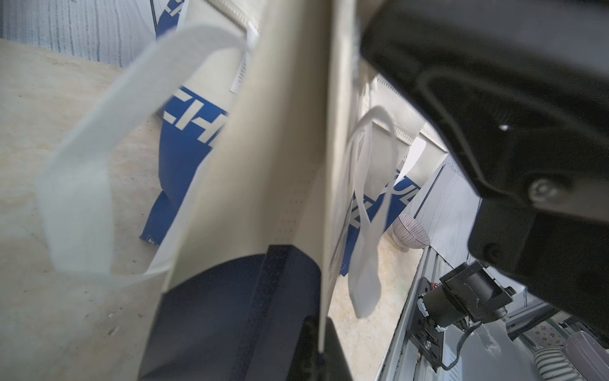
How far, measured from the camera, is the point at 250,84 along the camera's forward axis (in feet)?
0.169

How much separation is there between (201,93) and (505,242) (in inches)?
7.55

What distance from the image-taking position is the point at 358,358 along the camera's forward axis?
0.291m

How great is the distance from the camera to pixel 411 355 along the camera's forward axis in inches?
13.67

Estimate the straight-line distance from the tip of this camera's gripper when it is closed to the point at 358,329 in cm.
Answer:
27.0

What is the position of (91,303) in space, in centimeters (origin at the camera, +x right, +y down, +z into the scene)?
(-18.5, 7.9, 17.8)

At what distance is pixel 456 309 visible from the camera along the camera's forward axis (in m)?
0.381

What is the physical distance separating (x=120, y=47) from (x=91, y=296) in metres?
0.468

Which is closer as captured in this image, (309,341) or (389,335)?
(309,341)

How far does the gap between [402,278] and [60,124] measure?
61.1cm

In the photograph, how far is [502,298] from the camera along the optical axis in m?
0.337

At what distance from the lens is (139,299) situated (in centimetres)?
19.7

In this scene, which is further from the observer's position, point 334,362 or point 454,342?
point 454,342

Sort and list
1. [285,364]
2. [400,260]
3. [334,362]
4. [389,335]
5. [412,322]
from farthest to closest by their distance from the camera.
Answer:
[400,260] > [412,322] > [389,335] > [285,364] > [334,362]

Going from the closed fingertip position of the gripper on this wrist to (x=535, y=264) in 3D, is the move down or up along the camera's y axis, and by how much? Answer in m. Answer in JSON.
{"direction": "up", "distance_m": 0.029}

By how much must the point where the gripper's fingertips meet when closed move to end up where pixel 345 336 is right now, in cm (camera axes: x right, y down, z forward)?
(4.6, 12.7, 20.7)

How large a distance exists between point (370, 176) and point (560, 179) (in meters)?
0.133

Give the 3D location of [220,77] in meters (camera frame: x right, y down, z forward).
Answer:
(-0.066, -0.083, 0.152)

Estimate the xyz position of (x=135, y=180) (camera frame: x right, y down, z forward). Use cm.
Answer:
(-22.5, -2.6, 27.1)

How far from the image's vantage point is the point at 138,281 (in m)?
0.202

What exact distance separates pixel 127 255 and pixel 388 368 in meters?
0.354

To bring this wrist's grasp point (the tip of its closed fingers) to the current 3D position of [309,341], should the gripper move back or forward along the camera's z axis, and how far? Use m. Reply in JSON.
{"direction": "back", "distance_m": 0.019}

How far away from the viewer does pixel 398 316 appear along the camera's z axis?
39.3 cm

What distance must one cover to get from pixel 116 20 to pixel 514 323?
1.136 m

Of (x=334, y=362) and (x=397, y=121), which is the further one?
(x=397, y=121)

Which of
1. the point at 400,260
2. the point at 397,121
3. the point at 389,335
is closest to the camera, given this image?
the point at 397,121

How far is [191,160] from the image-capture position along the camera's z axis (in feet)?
0.564
